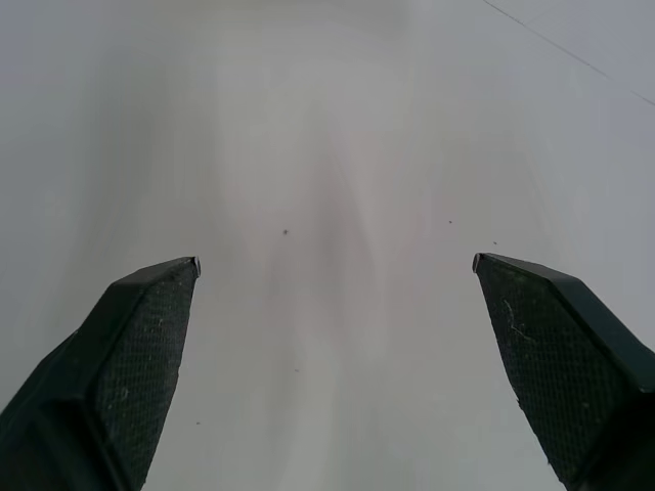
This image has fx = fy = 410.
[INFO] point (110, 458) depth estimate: 60 mm
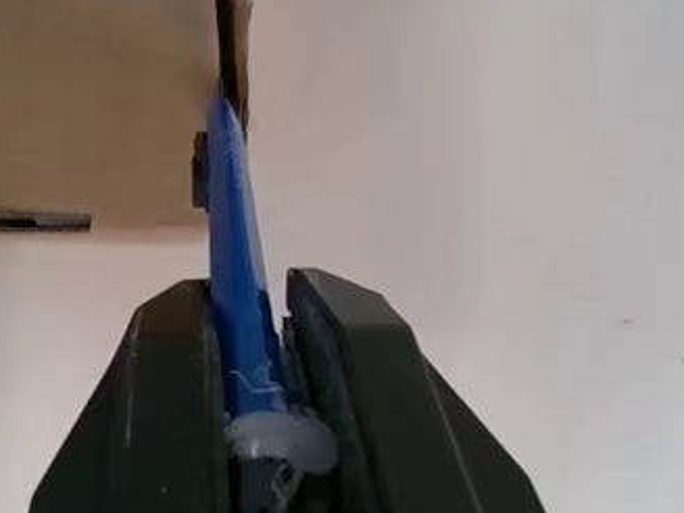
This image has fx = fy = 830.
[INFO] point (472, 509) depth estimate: 64 mm
